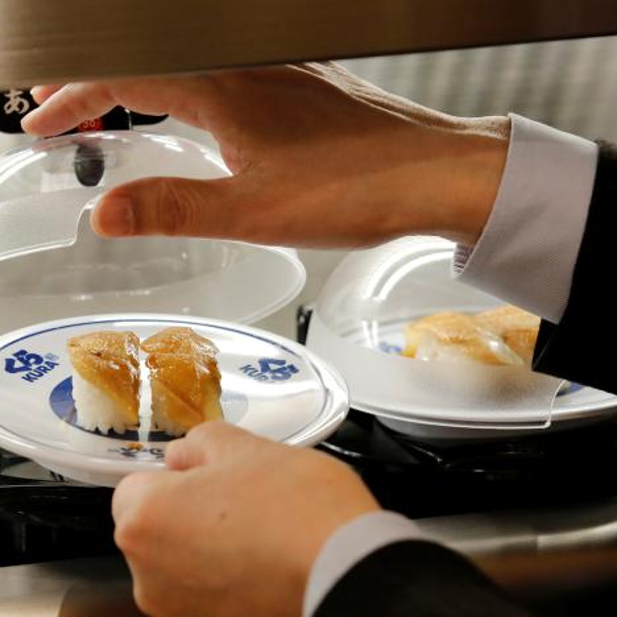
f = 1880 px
Input: Quick one: is the glazed fish slice at pixel (x=182, y=380) under 5.2cm wide? Answer yes or no.
Output: yes
Input: ok so the white shirt cuff at pixel (x=534, y=222) and the clear plastic dome cover at pixel (x=58, y=253), which one is further away from the camera in this shot
Output: the clear plastic dome cover
Input: From this vantage point, how far off is the plate with blue logo at pixel (x=48, y=413)? Answer in cm.
Output: 70cm
Input: The glazed fish slice at pixel (x=182, y=380) is how far from the camera? Answer in cm.
Output: 70cm
